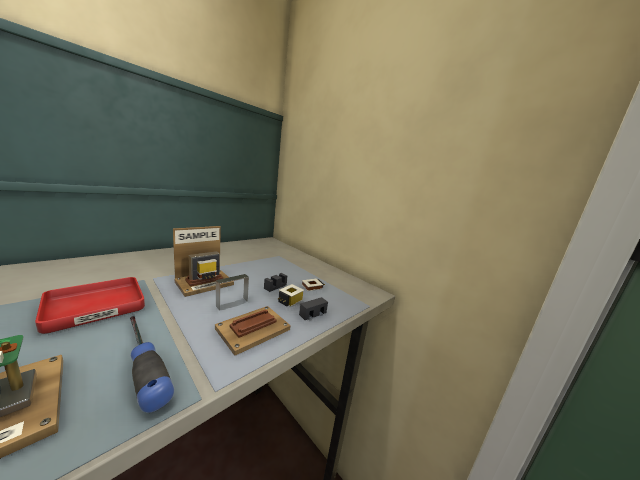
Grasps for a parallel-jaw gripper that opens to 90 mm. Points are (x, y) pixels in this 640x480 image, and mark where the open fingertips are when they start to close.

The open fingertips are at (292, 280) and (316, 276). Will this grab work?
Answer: No

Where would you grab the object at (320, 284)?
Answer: [[300, 289], [327, 285]]

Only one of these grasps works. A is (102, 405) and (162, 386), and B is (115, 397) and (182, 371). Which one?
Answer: B

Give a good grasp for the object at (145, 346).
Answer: [[121, 390], [174, 368]]

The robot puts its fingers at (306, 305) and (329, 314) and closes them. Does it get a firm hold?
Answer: Yes

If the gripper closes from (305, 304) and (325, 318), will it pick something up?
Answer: Yes

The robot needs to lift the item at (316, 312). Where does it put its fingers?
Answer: [[294, 316], [331, 308]]

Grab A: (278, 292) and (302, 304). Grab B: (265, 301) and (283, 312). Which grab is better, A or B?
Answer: A

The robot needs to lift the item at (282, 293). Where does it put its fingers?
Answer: [[277, 291], [304, 305]]

